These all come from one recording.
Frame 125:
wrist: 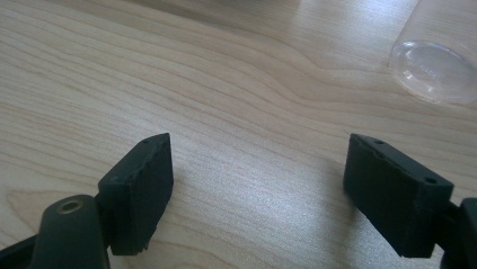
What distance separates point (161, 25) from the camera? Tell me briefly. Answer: It's about 15.6 cm away.
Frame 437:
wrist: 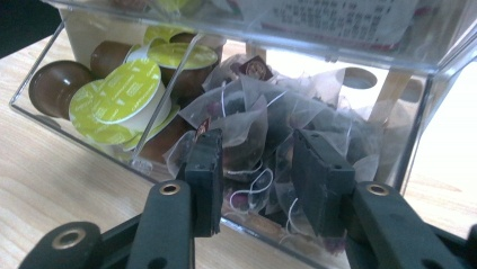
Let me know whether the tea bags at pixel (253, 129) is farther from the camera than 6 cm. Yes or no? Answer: Yes
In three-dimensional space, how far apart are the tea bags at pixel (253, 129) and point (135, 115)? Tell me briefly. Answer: Best guess: 7.2 cm.
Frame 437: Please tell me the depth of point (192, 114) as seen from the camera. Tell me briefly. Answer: I'd say 16.7 cm.
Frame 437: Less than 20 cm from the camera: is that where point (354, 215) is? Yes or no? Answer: Yes
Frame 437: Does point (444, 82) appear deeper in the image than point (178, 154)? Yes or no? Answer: No
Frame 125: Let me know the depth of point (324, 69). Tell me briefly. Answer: That's 13.7 cm.
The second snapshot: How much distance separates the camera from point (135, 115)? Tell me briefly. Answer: 15.0 cm, roughly.
